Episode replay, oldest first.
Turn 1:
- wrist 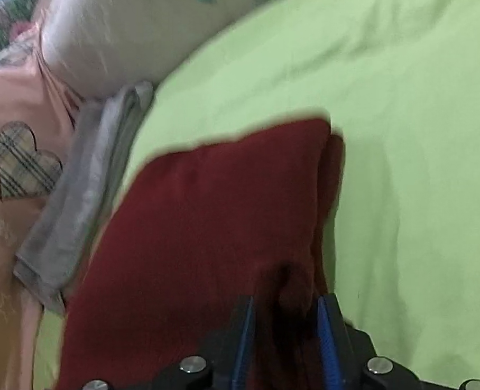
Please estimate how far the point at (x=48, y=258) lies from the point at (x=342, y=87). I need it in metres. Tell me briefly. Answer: Close to 0.620 meters.
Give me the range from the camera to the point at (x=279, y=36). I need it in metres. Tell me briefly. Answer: It's 0.408 meters away.
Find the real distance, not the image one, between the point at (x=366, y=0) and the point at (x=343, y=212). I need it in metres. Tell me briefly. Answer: Close to 0.263 meters.
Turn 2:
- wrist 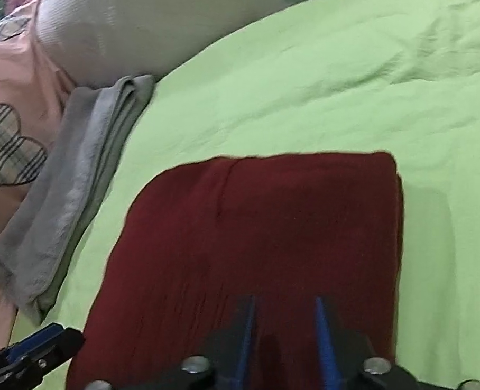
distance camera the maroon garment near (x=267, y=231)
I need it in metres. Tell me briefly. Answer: It's 0.177 meters away.
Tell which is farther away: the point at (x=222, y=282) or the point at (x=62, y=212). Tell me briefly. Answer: My answer is the point at (x=62, y=212).
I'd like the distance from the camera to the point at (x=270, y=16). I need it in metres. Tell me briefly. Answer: 0.444 meters.
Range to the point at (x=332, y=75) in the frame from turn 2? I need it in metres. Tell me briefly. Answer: Maybe 0.308 meters.
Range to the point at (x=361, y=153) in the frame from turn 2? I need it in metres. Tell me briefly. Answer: The camera is 0.193 meters from the point at (x=361, y=153) in the frame from turn 2.
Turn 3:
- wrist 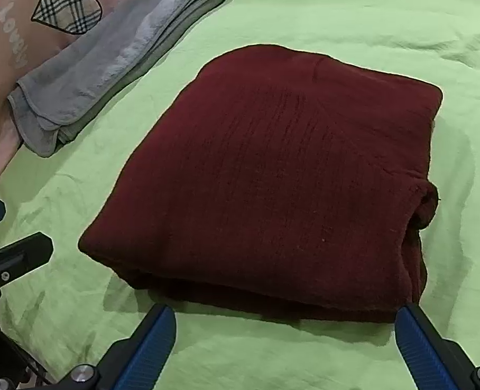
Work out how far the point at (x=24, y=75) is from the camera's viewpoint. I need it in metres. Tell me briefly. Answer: 0.552 meters.
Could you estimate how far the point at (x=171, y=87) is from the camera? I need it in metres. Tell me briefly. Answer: Looks like 0.462 meters.
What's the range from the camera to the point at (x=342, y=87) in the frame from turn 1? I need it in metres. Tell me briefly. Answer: It's roughly 0.290 meters from the lens.
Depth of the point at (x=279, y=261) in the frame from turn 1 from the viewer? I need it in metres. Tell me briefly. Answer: About 0.163 meters from the camera.
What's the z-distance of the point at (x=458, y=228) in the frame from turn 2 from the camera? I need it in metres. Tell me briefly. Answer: Its depth is about 0.163 meters.
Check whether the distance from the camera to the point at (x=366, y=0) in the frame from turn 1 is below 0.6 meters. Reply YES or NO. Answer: YES.
